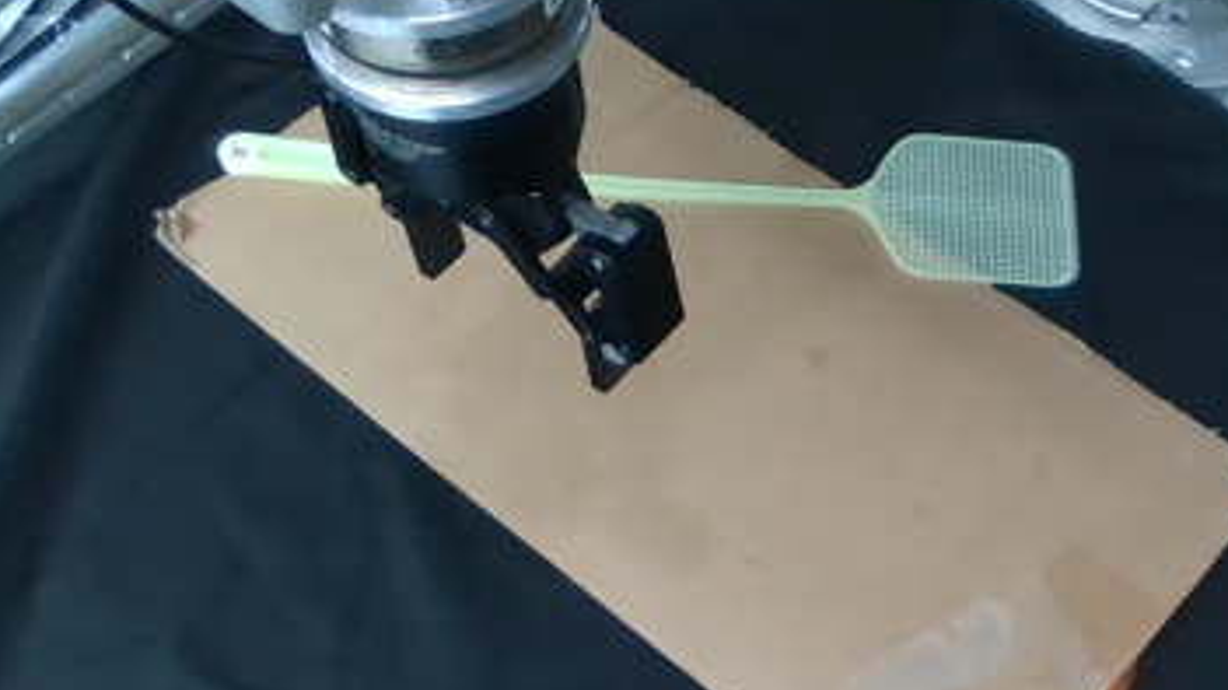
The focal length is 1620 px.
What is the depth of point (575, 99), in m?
0.54
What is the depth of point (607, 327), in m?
0.59
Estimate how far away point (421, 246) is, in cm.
64.1
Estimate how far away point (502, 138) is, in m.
0.51
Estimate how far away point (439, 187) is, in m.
0.53
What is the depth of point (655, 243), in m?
0.56
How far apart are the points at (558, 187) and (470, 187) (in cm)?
3.2
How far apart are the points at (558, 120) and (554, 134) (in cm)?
0.5
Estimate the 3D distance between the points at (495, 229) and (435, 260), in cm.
10.3
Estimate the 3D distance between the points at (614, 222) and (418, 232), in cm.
12.8
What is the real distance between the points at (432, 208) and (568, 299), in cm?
9.1
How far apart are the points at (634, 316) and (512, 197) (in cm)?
5.8
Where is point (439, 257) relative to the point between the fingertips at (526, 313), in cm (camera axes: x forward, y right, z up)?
0.5, -3.6, 2.3
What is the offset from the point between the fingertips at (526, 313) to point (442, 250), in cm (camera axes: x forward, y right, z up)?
0.5, -3.5, 2.6
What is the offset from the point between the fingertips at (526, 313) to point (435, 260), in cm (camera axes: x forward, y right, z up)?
0.4, -3.8, 2.2
